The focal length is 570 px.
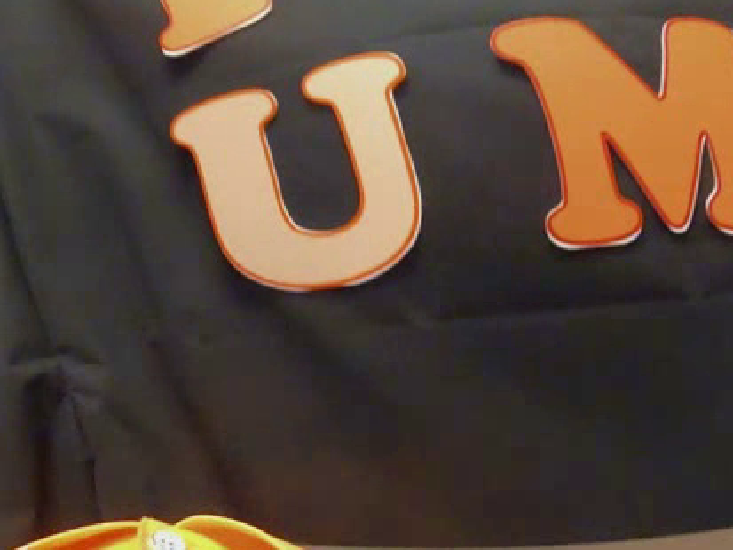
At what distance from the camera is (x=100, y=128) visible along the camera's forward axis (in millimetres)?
754

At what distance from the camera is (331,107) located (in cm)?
71.1

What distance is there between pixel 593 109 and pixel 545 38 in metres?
0.116

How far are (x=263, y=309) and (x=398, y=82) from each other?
389 millimetres

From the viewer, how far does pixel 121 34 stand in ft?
2.492

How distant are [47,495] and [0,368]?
0.221 m

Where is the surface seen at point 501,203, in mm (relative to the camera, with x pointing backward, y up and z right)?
(-677, 102, 168)

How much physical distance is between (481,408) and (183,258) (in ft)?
1.509

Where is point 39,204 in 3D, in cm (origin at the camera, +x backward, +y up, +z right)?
(-73.3, 13.4, -46.2)

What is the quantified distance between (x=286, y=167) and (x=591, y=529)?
2.237 feet

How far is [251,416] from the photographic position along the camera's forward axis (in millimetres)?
762

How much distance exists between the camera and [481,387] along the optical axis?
0.696m

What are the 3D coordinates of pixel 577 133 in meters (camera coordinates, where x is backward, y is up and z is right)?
(-0.650, 0.202, 0.275)

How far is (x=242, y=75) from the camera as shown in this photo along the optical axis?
731mm

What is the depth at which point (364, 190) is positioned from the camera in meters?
0.709

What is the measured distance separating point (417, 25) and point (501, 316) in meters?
0.428

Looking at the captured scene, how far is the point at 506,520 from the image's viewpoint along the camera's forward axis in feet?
2.274

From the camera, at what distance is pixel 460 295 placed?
27.36 inches
